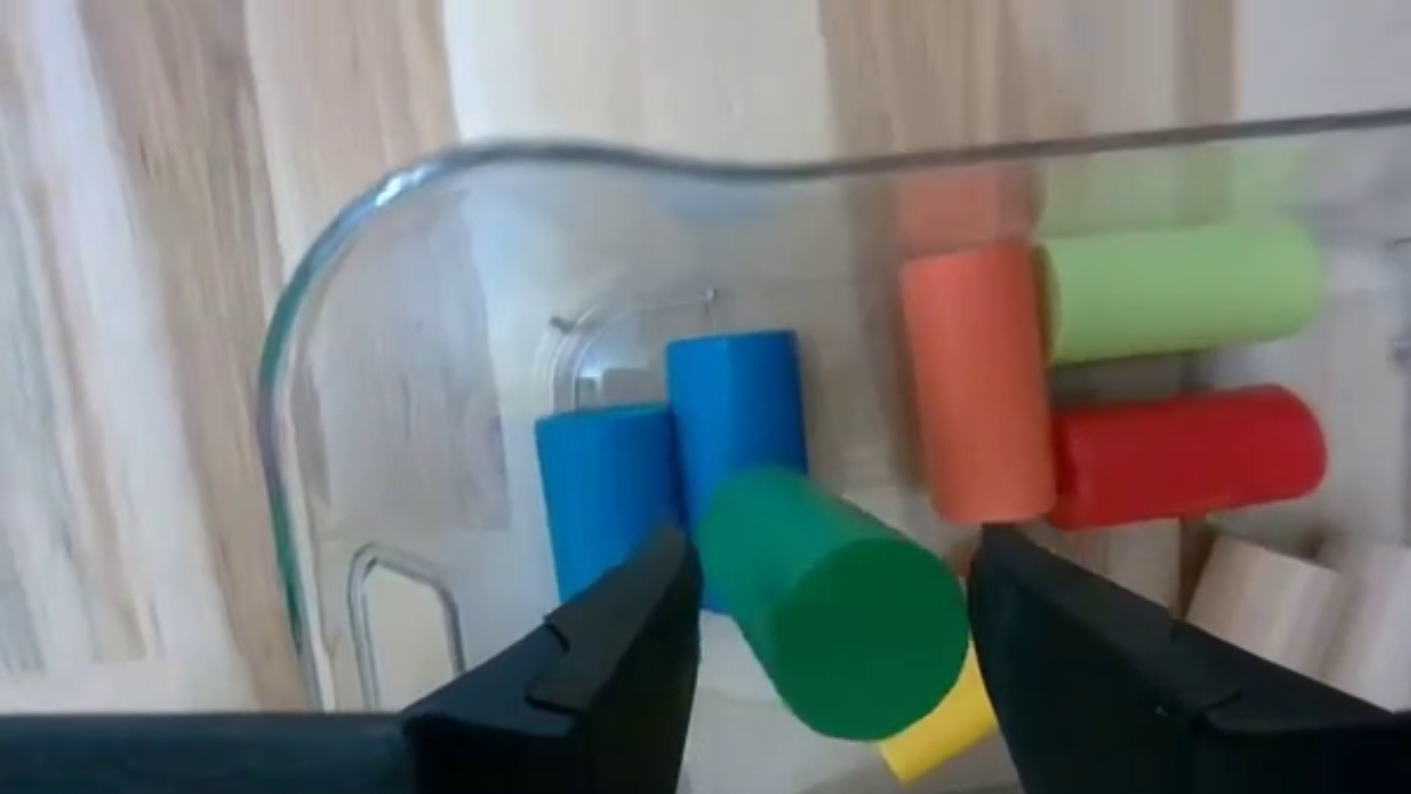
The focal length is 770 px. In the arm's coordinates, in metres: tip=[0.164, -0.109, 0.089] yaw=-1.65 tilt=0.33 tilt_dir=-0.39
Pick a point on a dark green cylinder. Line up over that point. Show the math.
Dark green cylinder: pixel (830, 599)
Spot straight below the gripper: (831, 565)
Gap right in the picture ≈ -0.002 m
Gap up in the picture ≈ -0.004 m
Picture right, in the arm's axes = (cos(yaw), sin(yaw)) = (cos(-1.65), sin(-1.65)) = (-0.079, -0.997)
Picture up, in the arm's axes = (-sin(yaw), cos(yaw)) = (0.997, -0.079)
Move = gap right × picture right + gap up × picture up = -0.002 × (-0.079, -0.997) + (-0.004) × (0.997, -0.079) = (-0.004, 0.002) m
Goal = tip + move = (0.164, -0.109) + (-0.004, 0.002) = (0.160, -0.107) m
Distance to move = √((-0.004)² + 0.002²) = 0.004 m
Lined up already (within 0.02 m)? 0.004 < 0.02, so yes
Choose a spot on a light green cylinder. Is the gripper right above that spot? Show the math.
Light green cylinder: pixel (1178, 288)
Spot straight below the gripper: (831, 565)
Gap right in the picture ≈ 0.091 m
Gap up in the picture ≈ 0.048 m
Picture right, in the arm's axes = (cos(yaw), sin(yaw)) = (cos(-1.65), sin(-1.65)) = (-0.079, -0.997)
Picture up, in the arm's axes = (-sin(yaw), cos(yaw)) = (0.997, -0.079)
Move = gap right × picture right + gap up × picture up = 0.091 × (-0.079, -0.997) + 0.048 × (0.997, -0.079) = (0.041, -0.095) m
Goal = tip + move = (0.164, -0.109) + (0.041, -0.095) = (0.205, -0.204) m
Distance to move = √(0.041² + (-0.095)²) = 0.103 m
Lined up (within 0.02 m)? 0.103 ≥ 0.02, so no
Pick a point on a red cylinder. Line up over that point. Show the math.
Red cylinder: pixel (1178, 455)
Spot straight below the gripper: (831, 565)
Gap right in the picture ≈ 0.092 m
Gap up in the picture ≈ 0.010 m
Picture right, in the arm's axes = (cos(yaw), sin(yaw)) = (cos(-1.65), sin(-1.65)) = (-0.079, -0.997)
Picture up, in the arm's axes = (-sin(yaw), cos(yaw)) = (0.997, -0.079)
Move = gap right × picture right + gap up × picture up = 0.092 × (-0.079, -0.997) + 0.010 × (0.997, -0.079) = (0.003, -0.093) m
Goal = tip + move = (0.164, -0.109) + (0.003, -0.093) = (0.167, -0.202) m
Distance to move = √(0.003² + (-0.093)²) = 0.093 m
Lined up already (within 0.02 m)? 0.093 ≥ 0.02, so no
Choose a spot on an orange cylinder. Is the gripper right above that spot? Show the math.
Orange cylinder: pixel (976, 375)
Spot straight below the gripper: (831, 565)
Gap right in the picture ≈ 0.044 m
Gap up in the picture ≈ 0.029 m
Picture right, in the arm's axes = (cos(yaw), sin(yaw)) = (cos(-1.65), sin(-1.65)) = (-0.079, -0.997)
Picture up, in the arm's axes = (-sin(yaw), cos(yaw)) = (0.997, -0.079)
Move = gap right × picture right + gap up × picture up = 0.044 × (-0.079, -0.997) + 0.029 × (0.997, -0.079) = (0.025, -0.046) m
Goal = tip + move = (0.164, -0.109) + (0.025, -0.046) = (0.189, -0.155) m
Distance to move = √(0.025² + (-0.046)²) = 0.052 m
Lined up (within 0.02 m)? 0.052 ≥ 0.02, so no
